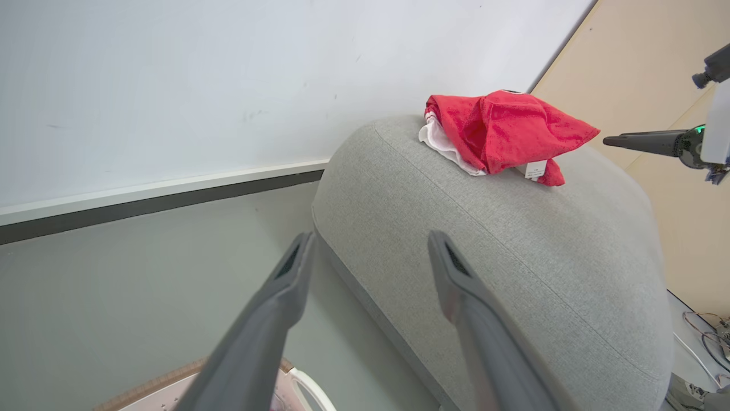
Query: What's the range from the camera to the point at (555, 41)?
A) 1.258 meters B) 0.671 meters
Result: A) 1.258 meters
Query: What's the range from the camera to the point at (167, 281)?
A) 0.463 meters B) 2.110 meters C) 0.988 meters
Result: A) 0.463 meters
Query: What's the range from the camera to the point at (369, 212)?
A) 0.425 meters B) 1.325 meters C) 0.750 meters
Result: A) 0.425 meters
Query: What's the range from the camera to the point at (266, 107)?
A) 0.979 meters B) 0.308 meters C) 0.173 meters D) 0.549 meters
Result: D) 0.549 meters
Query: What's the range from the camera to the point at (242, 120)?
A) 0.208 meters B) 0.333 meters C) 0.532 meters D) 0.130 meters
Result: C) 0.532 meters
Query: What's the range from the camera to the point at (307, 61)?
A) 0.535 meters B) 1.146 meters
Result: A) 0.535 meters
